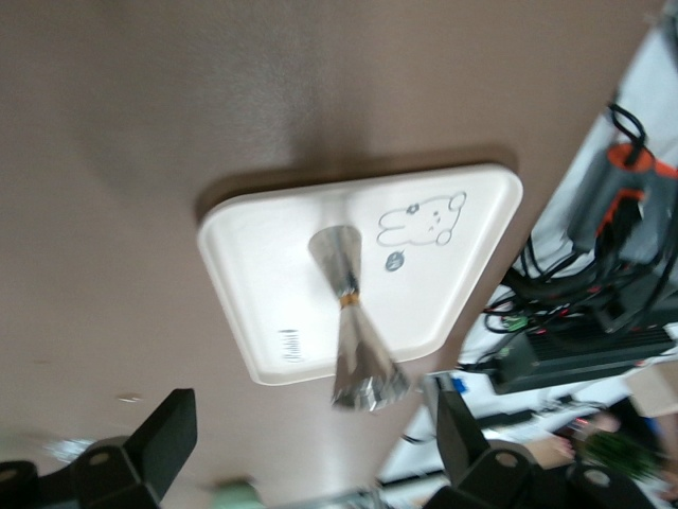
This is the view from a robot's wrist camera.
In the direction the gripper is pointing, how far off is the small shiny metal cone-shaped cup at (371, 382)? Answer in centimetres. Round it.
6 centimetres
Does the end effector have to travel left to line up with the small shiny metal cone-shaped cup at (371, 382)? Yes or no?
no
